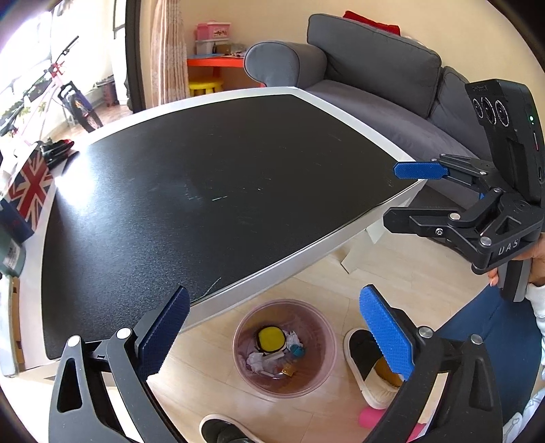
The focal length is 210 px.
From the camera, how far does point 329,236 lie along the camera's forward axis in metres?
0.23

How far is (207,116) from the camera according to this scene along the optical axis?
0.38 metres

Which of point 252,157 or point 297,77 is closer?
point 252,157

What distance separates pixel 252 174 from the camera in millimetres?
274

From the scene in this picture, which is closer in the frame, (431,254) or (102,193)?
(102,193)

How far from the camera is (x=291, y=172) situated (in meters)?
0.29

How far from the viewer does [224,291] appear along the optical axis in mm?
177

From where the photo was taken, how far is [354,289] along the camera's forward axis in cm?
67.7

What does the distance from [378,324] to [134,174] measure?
336 mm

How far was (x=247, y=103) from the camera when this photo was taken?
1.465 feet

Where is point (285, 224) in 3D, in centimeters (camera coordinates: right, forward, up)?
(1.1, 22.8, 0.7)

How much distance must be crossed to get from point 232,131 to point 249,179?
0.15 m

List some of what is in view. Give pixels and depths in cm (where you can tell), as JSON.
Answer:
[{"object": "black-topped table", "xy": [204, 170], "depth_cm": 27.0}, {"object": "small teal block", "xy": [296, 350], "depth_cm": 51.7}, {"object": "pink trash bin", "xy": [239, 340]}, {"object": "grey sofa", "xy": [374, 78], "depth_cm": 82.0}]

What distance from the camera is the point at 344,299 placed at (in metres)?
0.65

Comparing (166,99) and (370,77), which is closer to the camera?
(370,77)

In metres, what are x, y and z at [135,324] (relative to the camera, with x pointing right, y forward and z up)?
(-0.123, 0.141, -0.082)

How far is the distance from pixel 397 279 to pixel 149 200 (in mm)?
836

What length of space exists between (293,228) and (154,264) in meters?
0.15
